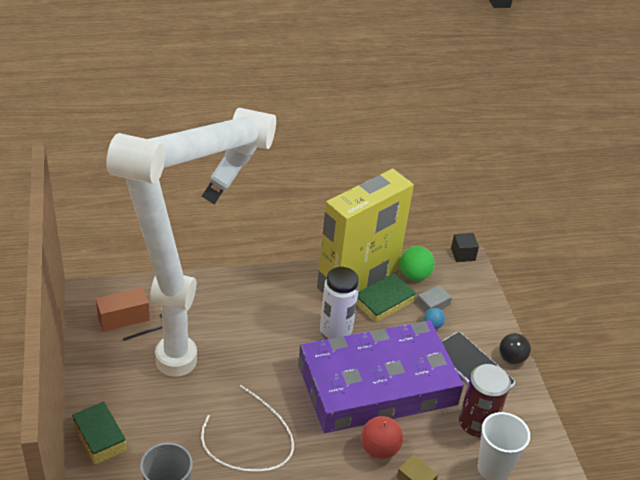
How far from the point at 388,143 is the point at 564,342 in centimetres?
103.0

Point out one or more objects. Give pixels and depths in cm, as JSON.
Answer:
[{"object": "block", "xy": [123, 309], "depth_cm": 172.9}]

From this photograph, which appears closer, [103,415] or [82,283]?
[103,415]

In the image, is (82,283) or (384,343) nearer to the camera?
(384,343)

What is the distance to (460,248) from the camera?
192.4 centimetres

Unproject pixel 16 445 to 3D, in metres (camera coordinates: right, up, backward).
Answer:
(-0.768, -0.520, -2.447)

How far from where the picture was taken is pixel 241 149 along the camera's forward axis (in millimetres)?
1590

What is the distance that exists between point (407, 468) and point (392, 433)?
6.0 centimetres

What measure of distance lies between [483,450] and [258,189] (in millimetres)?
1842

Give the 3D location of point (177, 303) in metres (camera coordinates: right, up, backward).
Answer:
(-0.230, -0.103, -1.562)

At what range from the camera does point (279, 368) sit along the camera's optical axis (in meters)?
1.716

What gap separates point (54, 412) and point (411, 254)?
2.452 feet

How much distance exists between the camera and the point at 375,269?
1.860m

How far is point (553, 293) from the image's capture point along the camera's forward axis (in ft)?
9.818

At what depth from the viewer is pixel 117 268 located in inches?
115.31

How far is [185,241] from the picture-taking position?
3038mm

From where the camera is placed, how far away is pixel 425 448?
161.5 cm

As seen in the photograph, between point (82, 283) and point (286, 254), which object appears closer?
point (82, 283)
